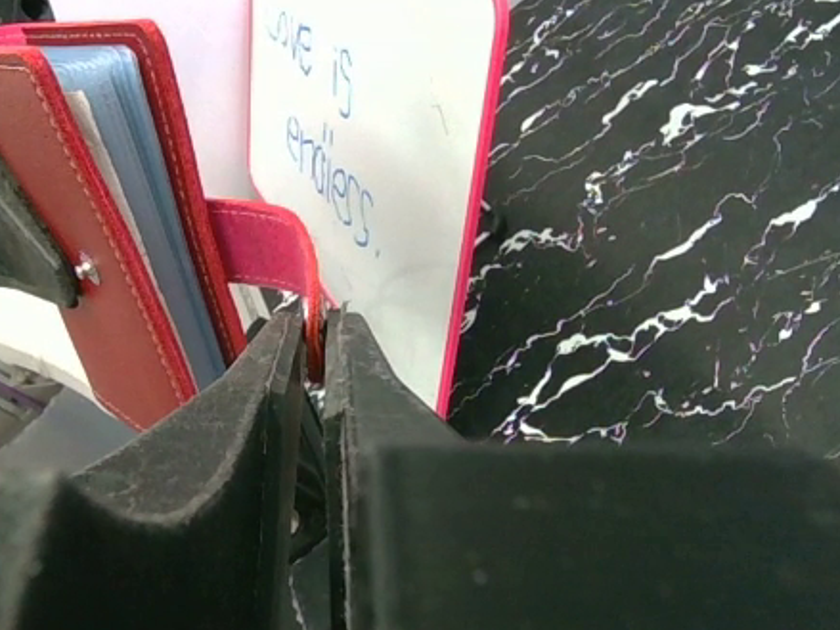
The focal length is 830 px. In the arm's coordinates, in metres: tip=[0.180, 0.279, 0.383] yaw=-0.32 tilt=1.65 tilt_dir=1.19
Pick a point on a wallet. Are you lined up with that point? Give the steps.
Wallet: at (98, 223)
Spot straight below the gripper: below the image
Offset right in the image ≈ -0.035 m
Offset up in the image ≈ 0.026 m
Image right, in the arm's axes = (cos(yaw), sin(yaw)) = (cos(-0.32), sin(-0.32)) = (0.949, -0.315)
Image up, in the arm's axes = (-sin(yaw), cos(yaw)) = (0.315, 0.949)
Move = offset right × image right + offset up × image up = -0.035 × (0.949, -0.315) + 0.026 × (0.315, 0.949) = (-0.025, 0.036) m
Goal = tip + move = (0.180, 0.279) + (-0.025, 0.036) = (0.155, 0.315) m
Distance to move = √((-0.025)² + 0.036²) = 0.044 m
Lined up (within 0.02 m)? 0.044 ≥ 0.02, so no
